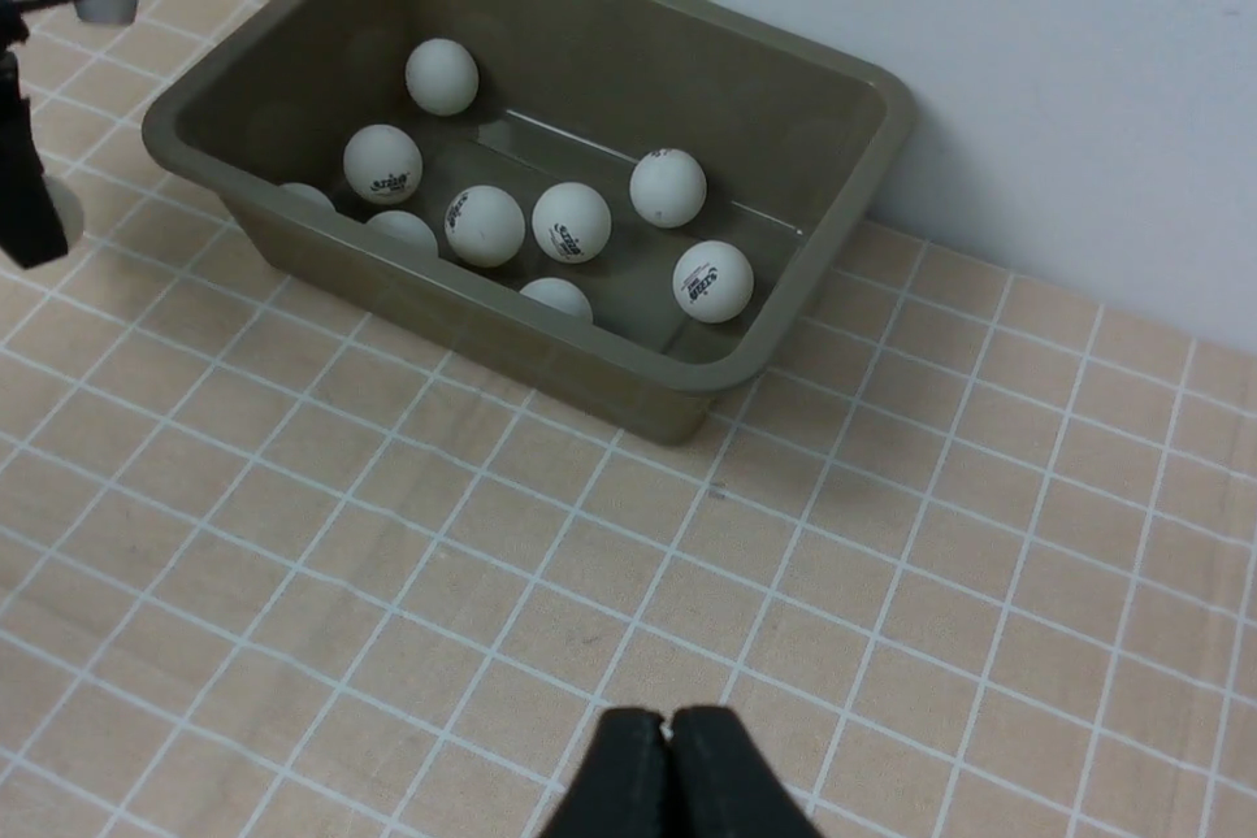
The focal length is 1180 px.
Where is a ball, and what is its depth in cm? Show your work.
Position in the image: (571, 209)
Endpoints: (543, 194), (600, 251)
Size in the image = √((600 - 543)² + (251 - 194)²) = 81 px
Actual size ≈ 4.0 cm
Distance = focal length · actual size / size in the image = 1180 · 4.0 / 81 = 58.3 cm
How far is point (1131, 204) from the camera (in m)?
0.57
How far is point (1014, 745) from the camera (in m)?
0.48
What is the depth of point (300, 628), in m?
0.49
